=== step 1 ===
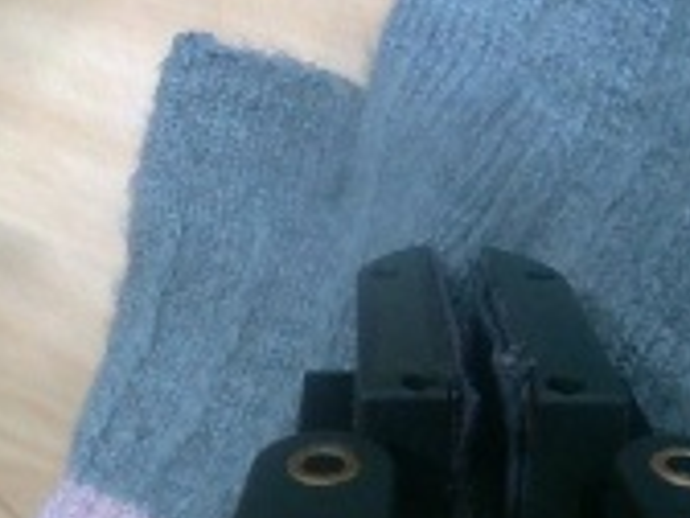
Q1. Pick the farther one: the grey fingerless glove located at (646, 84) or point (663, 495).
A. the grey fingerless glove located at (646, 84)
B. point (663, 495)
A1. A.

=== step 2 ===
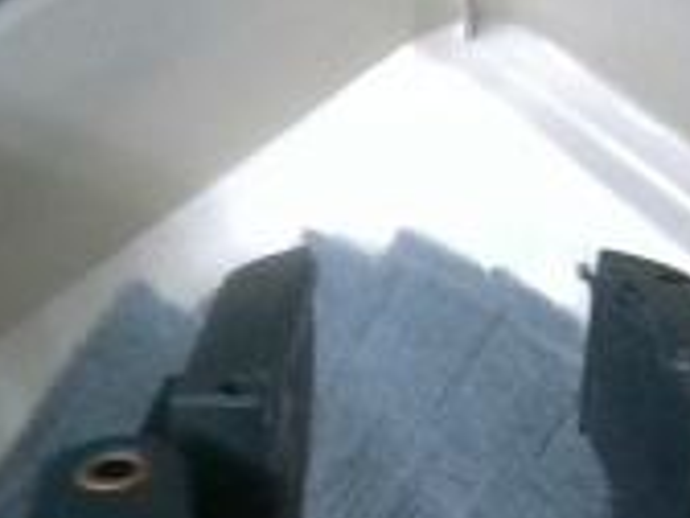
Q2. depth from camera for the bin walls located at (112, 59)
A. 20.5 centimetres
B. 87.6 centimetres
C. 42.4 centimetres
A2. A.

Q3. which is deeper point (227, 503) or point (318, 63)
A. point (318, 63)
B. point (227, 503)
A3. A.

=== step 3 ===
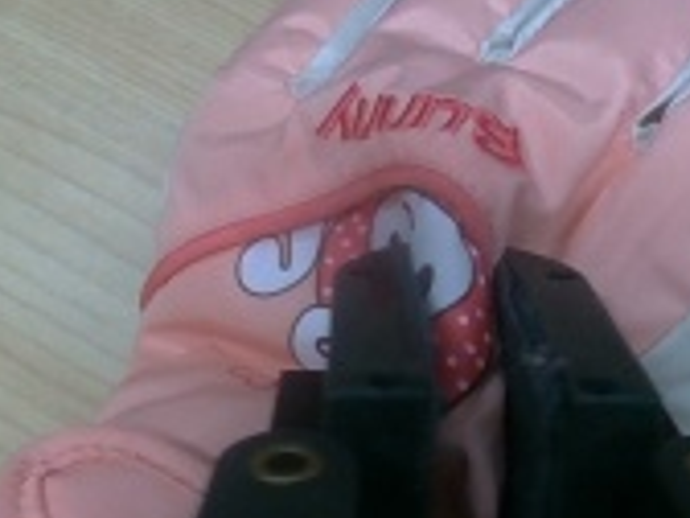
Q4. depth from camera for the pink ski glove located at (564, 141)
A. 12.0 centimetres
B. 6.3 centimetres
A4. A.

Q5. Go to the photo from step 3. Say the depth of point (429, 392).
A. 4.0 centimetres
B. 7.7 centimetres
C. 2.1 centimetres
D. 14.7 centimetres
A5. B.

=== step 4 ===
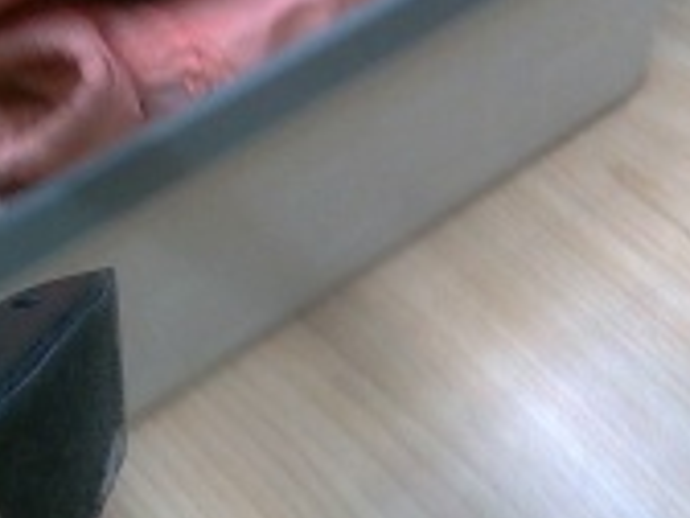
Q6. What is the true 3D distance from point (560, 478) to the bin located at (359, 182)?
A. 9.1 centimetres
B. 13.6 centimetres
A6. A.

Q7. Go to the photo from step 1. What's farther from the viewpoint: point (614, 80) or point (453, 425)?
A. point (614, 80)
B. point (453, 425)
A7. A.

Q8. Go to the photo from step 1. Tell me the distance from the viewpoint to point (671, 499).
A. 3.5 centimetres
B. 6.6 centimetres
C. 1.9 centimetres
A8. B.

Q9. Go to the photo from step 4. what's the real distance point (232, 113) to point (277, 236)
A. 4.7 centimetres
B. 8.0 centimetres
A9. A.

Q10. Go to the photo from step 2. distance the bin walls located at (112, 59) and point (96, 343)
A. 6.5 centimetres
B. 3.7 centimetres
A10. A.

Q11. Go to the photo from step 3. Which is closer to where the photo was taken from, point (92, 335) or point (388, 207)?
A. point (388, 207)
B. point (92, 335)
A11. A.

